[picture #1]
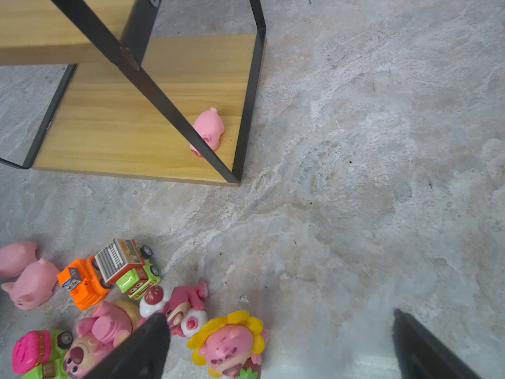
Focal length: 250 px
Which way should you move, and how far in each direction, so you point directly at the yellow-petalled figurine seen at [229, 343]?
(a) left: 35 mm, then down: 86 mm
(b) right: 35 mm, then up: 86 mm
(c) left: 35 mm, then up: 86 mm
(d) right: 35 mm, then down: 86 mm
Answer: (a) left: 35 mm, then down: 86 mm
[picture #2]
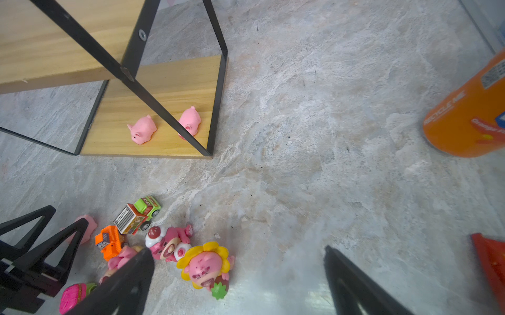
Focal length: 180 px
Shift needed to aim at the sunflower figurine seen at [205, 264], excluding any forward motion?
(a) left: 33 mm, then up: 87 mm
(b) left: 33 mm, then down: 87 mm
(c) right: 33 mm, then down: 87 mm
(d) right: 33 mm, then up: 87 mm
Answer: (b) left: 33 mm, then down: 87 mm
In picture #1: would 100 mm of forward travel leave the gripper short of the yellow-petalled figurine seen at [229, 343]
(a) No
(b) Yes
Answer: (a) No
